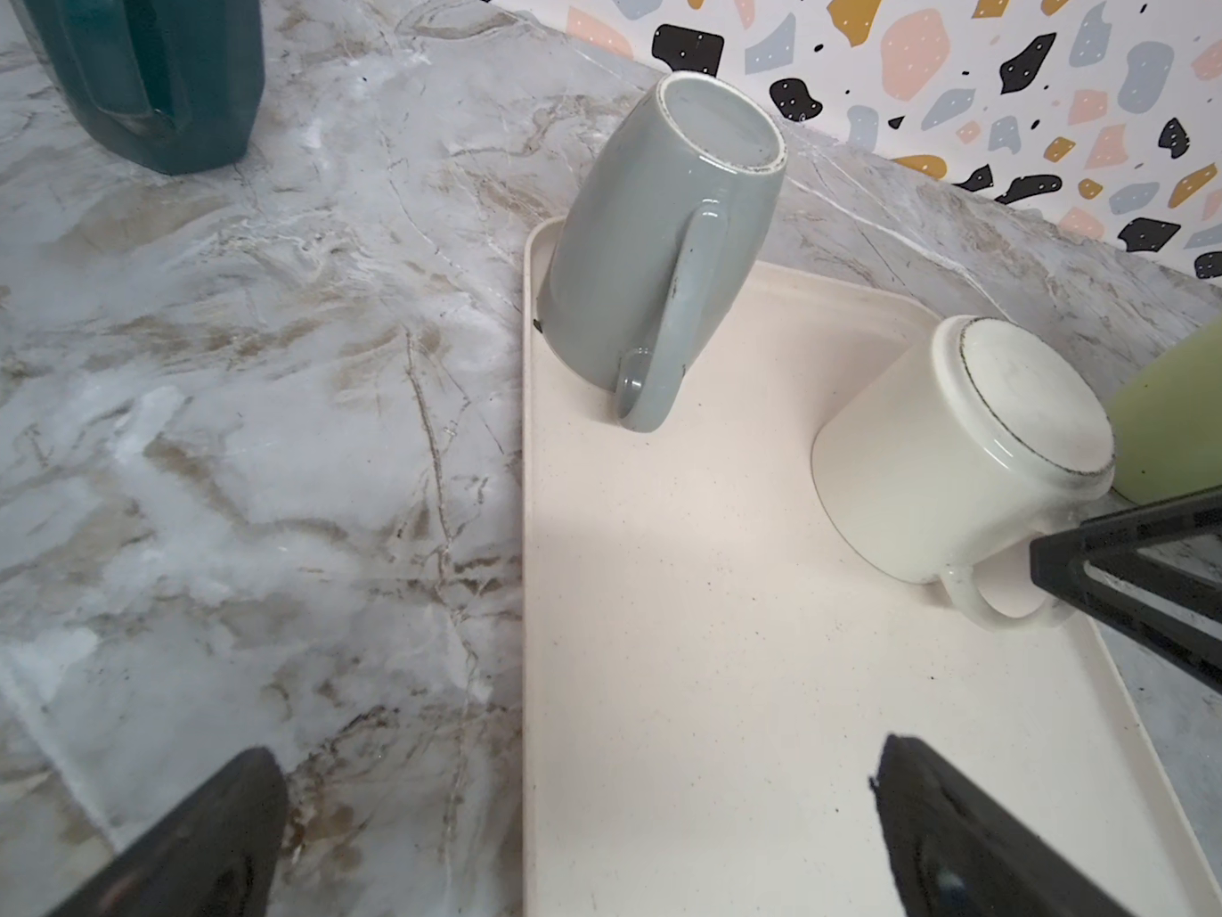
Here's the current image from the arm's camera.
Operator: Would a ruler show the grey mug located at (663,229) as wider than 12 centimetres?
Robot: No.
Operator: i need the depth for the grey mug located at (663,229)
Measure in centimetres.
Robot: Around 20.8 centimetres.
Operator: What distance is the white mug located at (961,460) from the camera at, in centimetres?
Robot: Around 21.4 centimetres.
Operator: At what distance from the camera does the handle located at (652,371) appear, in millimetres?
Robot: Around 214 millimetres.
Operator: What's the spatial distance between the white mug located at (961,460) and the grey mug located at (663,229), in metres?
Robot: Around 0.131 metres.
